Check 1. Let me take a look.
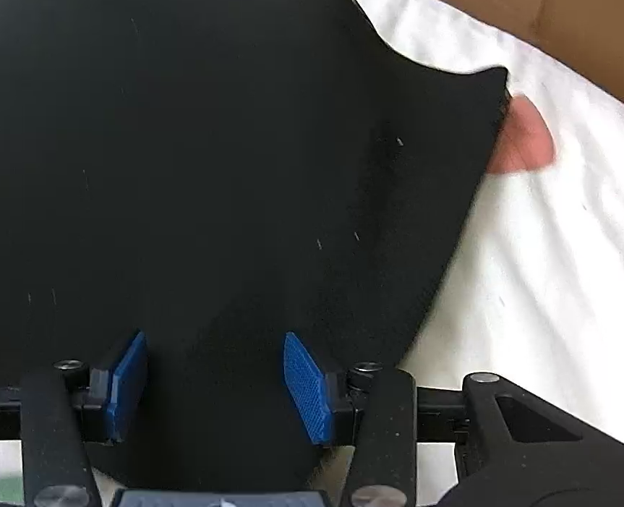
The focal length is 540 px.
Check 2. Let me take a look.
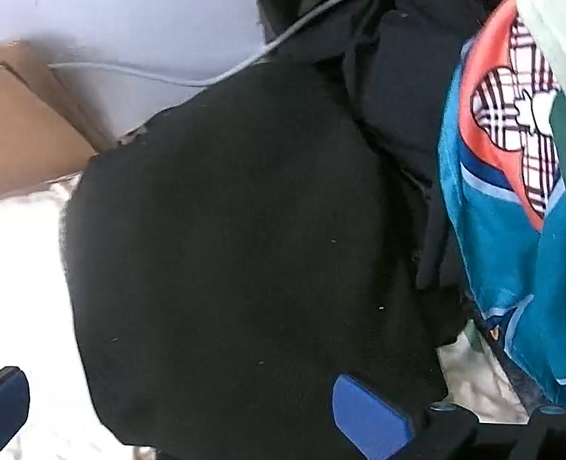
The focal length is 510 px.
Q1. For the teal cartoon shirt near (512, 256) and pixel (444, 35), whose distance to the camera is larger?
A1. pixel (444, 35)

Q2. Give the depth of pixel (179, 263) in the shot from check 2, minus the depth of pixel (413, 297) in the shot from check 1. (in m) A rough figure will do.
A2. 0.19 m

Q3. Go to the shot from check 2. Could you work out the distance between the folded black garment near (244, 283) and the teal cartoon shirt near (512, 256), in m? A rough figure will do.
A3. 0.19 m

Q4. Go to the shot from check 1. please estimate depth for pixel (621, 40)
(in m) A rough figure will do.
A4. 0.26 m

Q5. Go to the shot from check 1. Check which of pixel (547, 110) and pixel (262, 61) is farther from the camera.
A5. pixel (547, 110)

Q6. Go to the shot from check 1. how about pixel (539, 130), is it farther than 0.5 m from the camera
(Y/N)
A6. N

